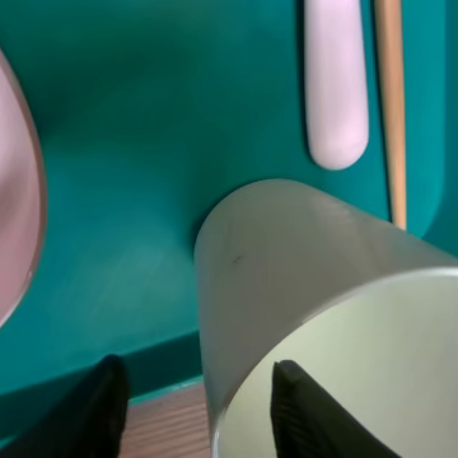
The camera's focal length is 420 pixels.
To open up the sideways distance to the thin wooden stick at <393, 74>, should the arm shift right or left as seen by the wrist camera?
=> left
Turning the photo 90 degrees so its left edge becomes the bottom, would the thin wooden stick at <393, 74> be above or below the gripper?
=> above
